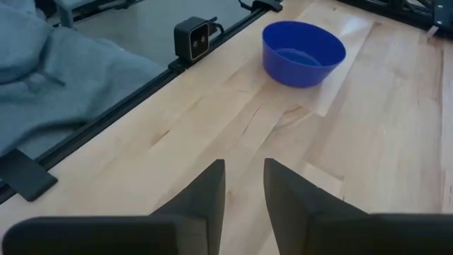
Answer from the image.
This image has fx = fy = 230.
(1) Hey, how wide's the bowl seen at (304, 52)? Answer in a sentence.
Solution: The breadth of the bowl seen at (304, 52) is about 11.5 cm.
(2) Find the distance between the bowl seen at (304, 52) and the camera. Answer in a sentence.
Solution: In this image, the depth of the bowl seen at (304, 52) is roughly 37.5 cm.
